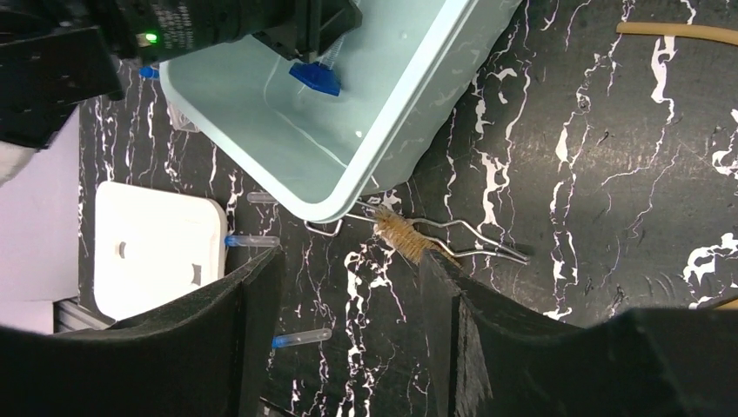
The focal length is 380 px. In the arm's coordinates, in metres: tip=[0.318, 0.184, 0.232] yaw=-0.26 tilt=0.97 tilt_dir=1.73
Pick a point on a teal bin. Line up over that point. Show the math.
Teal bin: at (326, 148)
Spot straight below the gripper: (479, 227)
Offset right in the image ≈ -0.135 m
Offset up in the image ≈ 0.076 m
Image right, in the arm's axes = (cos(yaw), sin(yaw)) = (cos(-0.26), sin(-0.26)) = (0.966, -0.257)
Image up, in the arm's axes = (-sin(yaw), cos(yaw)) = (0.257, 0.966)
Move = offset right × image right + offset up × image up = -0.135 × (0.966, -0.257) + 0.076 × (0.257, 0.966) = (-0.111, 0.108) m
New position = tip + move = (0.318, 0.184) + (-0.111, 0.108) = (0.207, 0.292) m
Length of the move = √((-0.111)² + 0.108²) = 0.155 m
Lined up before moving (within 0.02 m)? 0.155 ≥ 0.02, so no
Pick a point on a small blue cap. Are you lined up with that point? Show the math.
Small blue cap: at (318, 77)
Spot straight below the gripper: (479, 227)
Offset right in the image ≈ -0.143 m
Offset up in the image ≈ 0.144 m
Image right, in the arm's axes = (cos(yaw), sin(yaw)) = (cos(-0.26), sin(-0.26)) = (0.966, -0.257)
Image up, in the arm's axes = (-sin(yaw), cos(yaw)) = (0.257, 0.966)
Move = offset right × image right + offset up × image up = -0.143 × (0.966, -0.257) + 0.144 × (0.257, 0.966) = (-0.101, 0.176) m
New position = tip + move = (0.318, 0.184) + (-0.101, 0.176) = (0.217, 0.360) m
Length of the move = √((-0.101)² + 0.176²) = 0.203 m
Lined up (within 0.02 m)? 0.203 ≥ 0.02, so no
